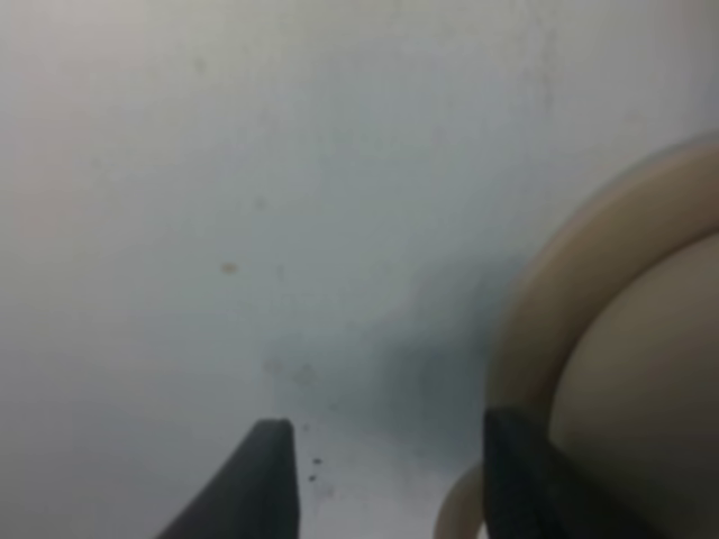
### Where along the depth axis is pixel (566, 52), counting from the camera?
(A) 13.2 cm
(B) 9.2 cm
(A)

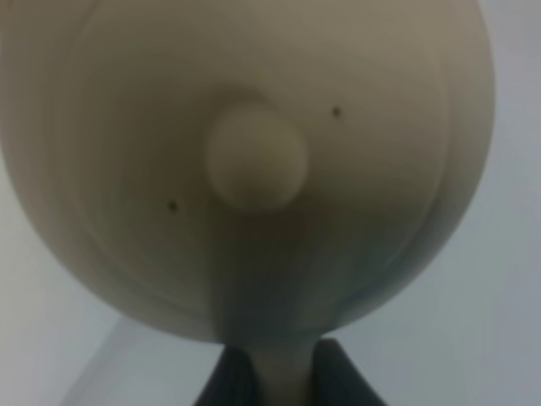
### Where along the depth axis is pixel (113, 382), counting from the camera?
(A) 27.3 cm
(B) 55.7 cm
(B)

